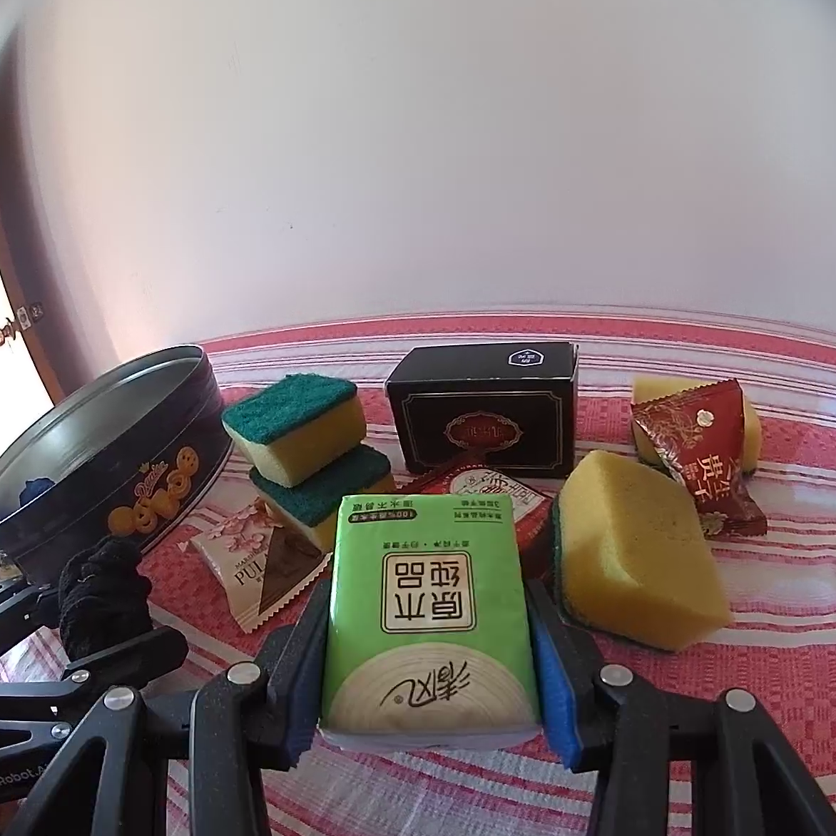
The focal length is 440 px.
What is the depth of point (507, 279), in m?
0.39
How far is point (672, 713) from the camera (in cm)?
6.5
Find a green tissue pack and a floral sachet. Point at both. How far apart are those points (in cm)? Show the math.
Green tissue pack: pixel (426, 613), depth ≈ 9.2 cm
Floral sachet: pixel (258, 563), depth ≈ 18.1 cm
Offset across the image ≈ 7.5 cm
Depth offset = 18.1 − 9.2 = 8.9 cm
Total distance = √(offset across the image² + depth offset²) = √(7.5² + 8.9²) = 11.6 cm
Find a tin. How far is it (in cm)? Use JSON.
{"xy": [87, 477], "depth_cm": 17.6}
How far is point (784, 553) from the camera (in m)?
0.14
